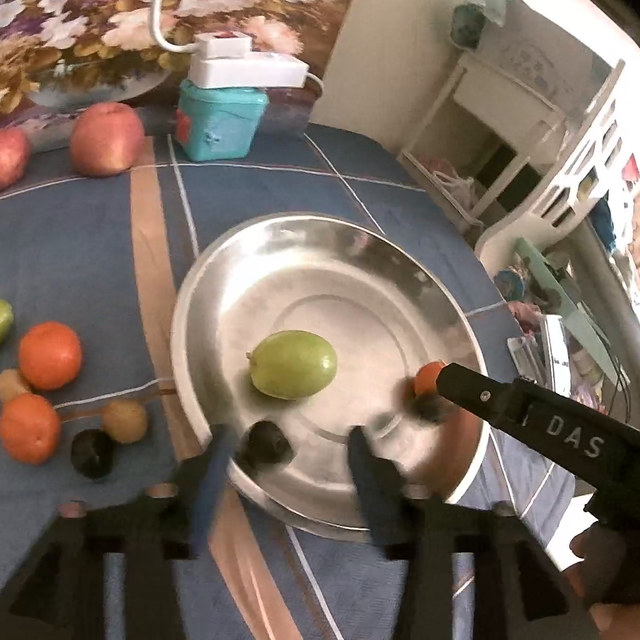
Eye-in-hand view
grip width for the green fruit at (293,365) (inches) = 1.9
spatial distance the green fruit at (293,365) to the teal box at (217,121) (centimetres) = 25.3
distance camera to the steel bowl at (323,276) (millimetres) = 248
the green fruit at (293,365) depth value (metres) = 0.165
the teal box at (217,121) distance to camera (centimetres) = 23.8
